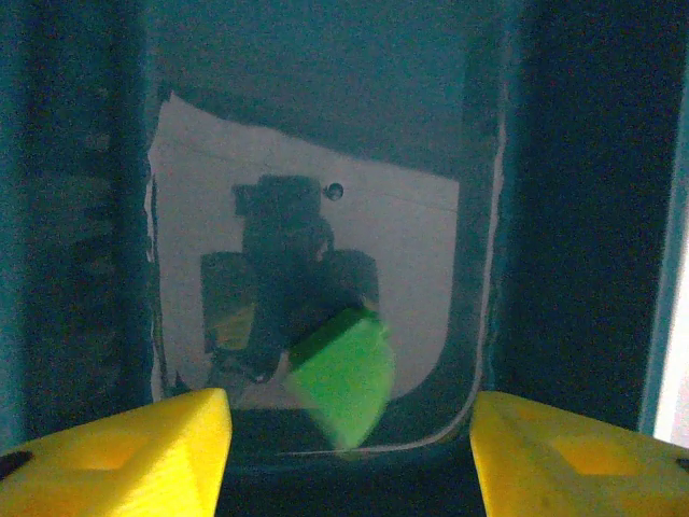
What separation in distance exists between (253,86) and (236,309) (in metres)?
0.081

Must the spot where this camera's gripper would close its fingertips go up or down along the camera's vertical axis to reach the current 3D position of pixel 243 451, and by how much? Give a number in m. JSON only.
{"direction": "down", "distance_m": 0.042}

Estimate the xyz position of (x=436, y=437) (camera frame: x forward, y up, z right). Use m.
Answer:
(0.176, -0.076, 0.039)

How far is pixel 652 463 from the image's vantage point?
61mm

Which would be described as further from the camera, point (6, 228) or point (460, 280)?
point (460, 280)

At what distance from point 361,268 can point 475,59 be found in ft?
0.297

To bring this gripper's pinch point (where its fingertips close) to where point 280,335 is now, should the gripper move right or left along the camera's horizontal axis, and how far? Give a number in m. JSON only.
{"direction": "left", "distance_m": 0.026}

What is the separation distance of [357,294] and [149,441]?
104 millimetres

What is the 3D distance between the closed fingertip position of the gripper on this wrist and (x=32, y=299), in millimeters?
76

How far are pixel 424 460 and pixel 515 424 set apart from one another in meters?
0.113

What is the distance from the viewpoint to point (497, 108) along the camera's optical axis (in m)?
0.162

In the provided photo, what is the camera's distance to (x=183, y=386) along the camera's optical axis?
157 millimetres

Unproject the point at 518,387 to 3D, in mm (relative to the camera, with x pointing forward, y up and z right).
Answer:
(161, -50, 67)

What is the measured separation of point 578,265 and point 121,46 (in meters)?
0.162

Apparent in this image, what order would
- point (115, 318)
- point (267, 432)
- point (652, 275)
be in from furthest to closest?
1. point (267, 432)
2. point (115, 318)
3. point (652, 275)

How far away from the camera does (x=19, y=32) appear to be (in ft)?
0.288

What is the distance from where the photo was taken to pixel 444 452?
17.3cm

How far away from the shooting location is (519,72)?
158mm

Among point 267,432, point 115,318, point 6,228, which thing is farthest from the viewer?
point 267,432

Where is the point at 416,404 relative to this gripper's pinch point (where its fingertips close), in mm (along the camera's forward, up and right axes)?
(81, -27, 29)

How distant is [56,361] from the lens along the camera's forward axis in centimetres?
10.4

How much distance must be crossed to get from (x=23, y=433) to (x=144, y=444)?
4.7 centimetres

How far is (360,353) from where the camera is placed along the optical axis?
0.148 metres

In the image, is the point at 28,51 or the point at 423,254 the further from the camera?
the point at 423,254

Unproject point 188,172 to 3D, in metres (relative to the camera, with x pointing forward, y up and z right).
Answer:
(0.149, 0.030, -0.055)

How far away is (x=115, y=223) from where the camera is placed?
0.135 metres
